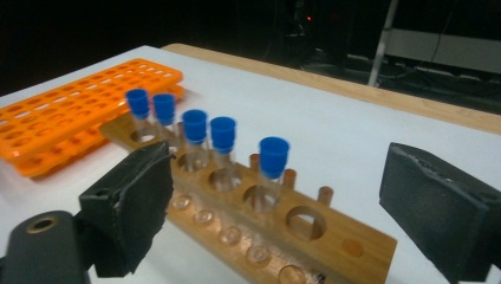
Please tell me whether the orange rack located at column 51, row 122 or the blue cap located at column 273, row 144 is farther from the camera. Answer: The orange rack is farther.
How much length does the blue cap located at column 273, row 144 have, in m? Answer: around 0.02 meters
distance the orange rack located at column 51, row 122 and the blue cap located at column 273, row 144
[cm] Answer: 30 centimeters
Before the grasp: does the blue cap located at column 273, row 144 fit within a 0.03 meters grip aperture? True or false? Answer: true
